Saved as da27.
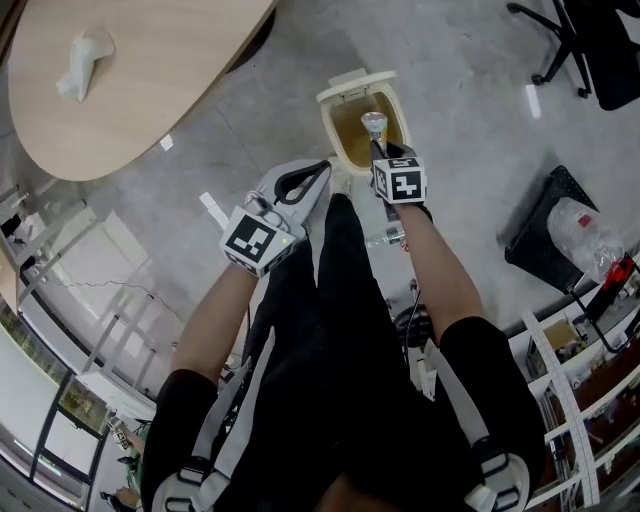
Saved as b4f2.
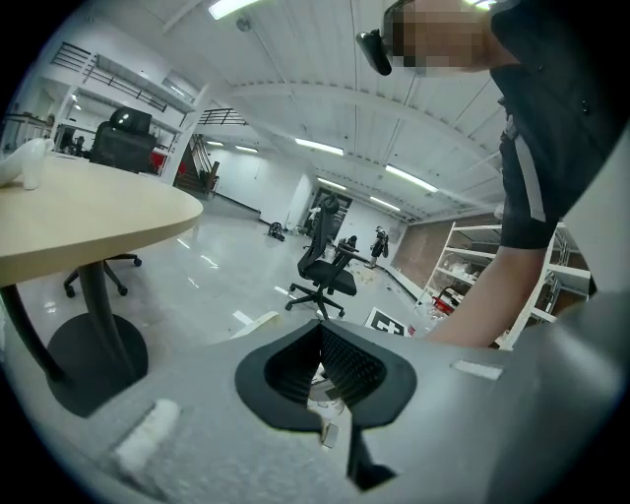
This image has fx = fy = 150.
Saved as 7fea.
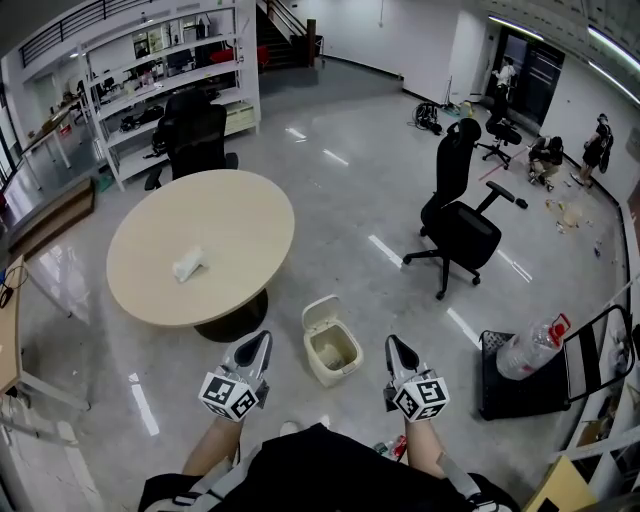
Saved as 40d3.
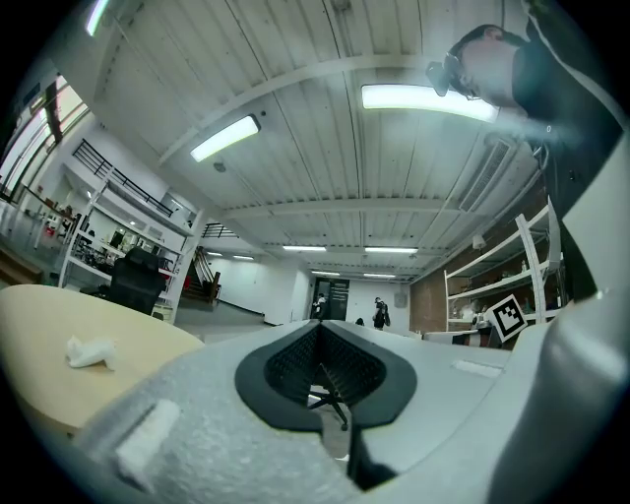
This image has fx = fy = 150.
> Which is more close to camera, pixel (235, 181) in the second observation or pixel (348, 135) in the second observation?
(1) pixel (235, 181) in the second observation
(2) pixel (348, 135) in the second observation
(2) pixel (348, 135) in the second observation
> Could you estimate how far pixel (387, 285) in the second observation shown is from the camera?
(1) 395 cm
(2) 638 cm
(1) 395 cm
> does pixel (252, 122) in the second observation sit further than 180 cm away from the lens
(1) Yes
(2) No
(1) Yes
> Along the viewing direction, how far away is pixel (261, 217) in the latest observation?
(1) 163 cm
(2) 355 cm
(2) 355 cm
